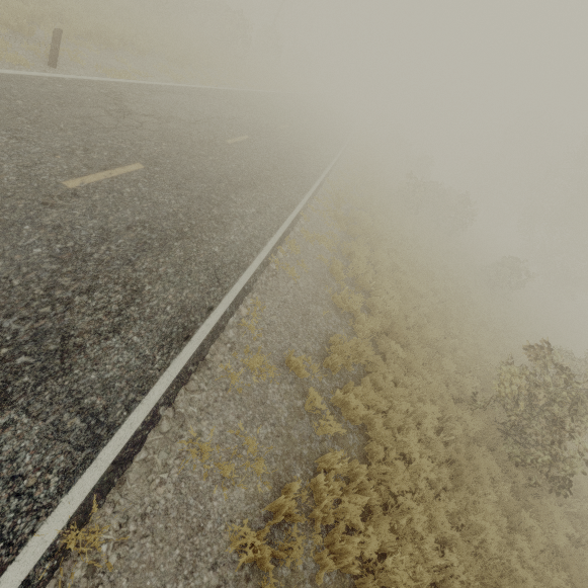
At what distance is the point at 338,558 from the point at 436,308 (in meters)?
11.4

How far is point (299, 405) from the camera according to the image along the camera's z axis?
20.1ft

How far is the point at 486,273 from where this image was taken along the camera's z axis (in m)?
23.1

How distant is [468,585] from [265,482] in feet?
13.3

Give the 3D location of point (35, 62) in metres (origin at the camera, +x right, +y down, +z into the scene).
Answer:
(-7.05, -6.36, 8.87)

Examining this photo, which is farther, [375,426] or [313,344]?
[313,344]

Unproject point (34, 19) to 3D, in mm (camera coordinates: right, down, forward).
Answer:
(-8385, -8911, 10455)

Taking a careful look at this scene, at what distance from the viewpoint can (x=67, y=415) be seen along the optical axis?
3.86 metres

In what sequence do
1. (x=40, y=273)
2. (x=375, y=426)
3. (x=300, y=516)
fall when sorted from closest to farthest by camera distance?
(x=300, y=516), (x=40, y=273), (x=375, y=426)

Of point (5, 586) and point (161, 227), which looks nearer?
point (5, 586)

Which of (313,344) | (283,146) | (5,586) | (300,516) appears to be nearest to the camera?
(5,586)

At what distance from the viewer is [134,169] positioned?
7.61 meters

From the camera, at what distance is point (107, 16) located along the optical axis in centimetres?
1470

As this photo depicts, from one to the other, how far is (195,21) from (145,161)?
25.7m

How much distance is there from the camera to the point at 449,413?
839 centimetres

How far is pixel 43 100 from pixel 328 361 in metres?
8.86

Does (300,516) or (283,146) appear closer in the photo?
(300,516)

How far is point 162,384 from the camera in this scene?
188 inches

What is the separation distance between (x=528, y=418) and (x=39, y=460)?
10247 millimetres

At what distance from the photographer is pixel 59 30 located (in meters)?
8.60

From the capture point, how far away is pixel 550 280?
106ft

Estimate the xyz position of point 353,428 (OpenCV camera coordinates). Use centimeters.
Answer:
(122, 270, 660)
